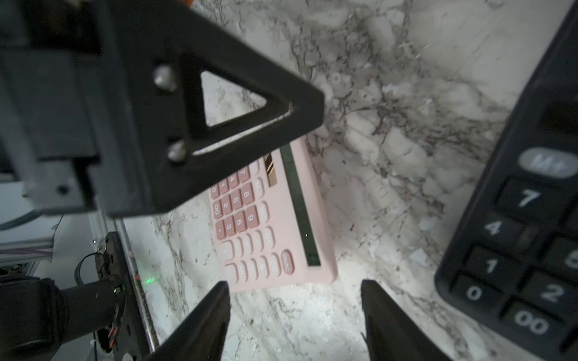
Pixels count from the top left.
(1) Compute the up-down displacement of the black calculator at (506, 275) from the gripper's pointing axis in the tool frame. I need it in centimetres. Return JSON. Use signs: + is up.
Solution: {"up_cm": 0.5}
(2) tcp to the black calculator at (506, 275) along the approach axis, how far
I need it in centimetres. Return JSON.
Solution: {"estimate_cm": 0.7}
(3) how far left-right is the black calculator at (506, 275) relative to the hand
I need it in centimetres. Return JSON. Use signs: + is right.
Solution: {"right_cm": 10.5}
